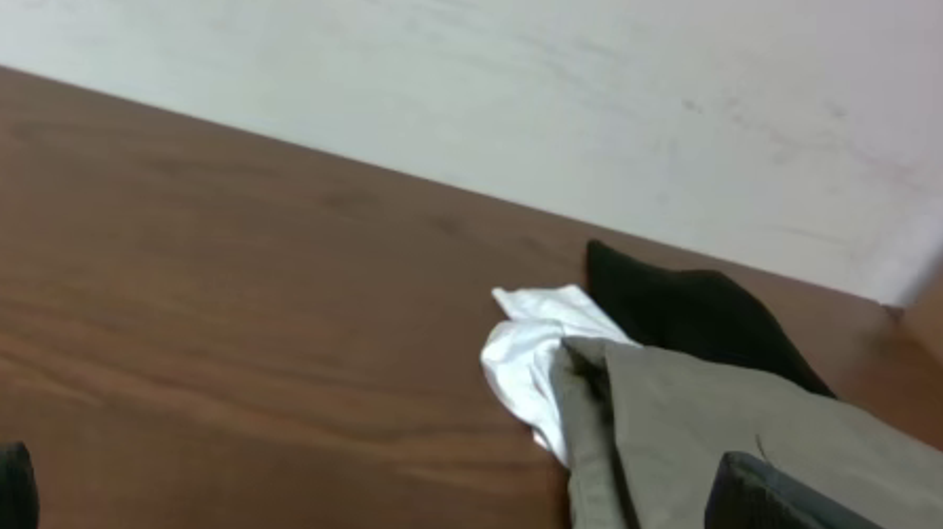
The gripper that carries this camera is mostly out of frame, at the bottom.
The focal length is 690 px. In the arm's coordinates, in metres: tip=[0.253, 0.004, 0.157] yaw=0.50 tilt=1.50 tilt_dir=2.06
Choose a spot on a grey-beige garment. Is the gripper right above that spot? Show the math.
Grey-beige garment: pixel (699, 412)
Going straight down, the gripper lands: below the image
Gap right in the image ≈ 0.186 m
Gap up in the image ≈ 0.187 m
Image right, in the arm's axes = (cos(yaw), sin(yaw)) = (cos(0.50), sin(0.50)) = (0.878, 0.479)
Image up, in the arm's axes = (-sin(yaw), cos(yaw)) = (-0.479, 0.878)
Move = gap right × image right + gap up × image up = 0.186 × (0.878, 0.479) + 0.187 × (-0.479, 0.878) = (0.074, 0.253) m
New position = tip + move = (0.253, 0.004) + (0.074, 0.253) = (0.327, 0.257) m
Distance to move = √(0.074² + 0.253²) = 0.264 m
Lined up (within 0.02 m)? 0.264 ≥ 0.02, so no
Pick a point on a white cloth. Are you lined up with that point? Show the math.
White cloth: pixel (553, 312)
Going straight down, the gripper lands: below the image
Gap right in the image ≈ 0.159 m
Gap up in the image ≈ 0.324 m
Image right, in the arm's axes = (cos(yaw), sin(yaw)) = (cos(0.50), sin(0.50)) = (0.878, 0.479)
Image up, in the arm's axes = (-sin(yaw), cos(yaw)) = (-0.479, 0.878)
Move = gap right × image right + gap up × image up = 0.159 × (0.878, 0.479) + 0.324 × (-0.479, 0.878) = (-0.016, 0.361) m
New position = tip + move = (0.253, 0.004) + (-0.016, 0.361) = (0.237, 0.365) m
Distance to move = √((-0.016)² + 0.361²) = 0.361 m
Lined up (within 0.02 m)? 0.361 ≥ 0.02, so no
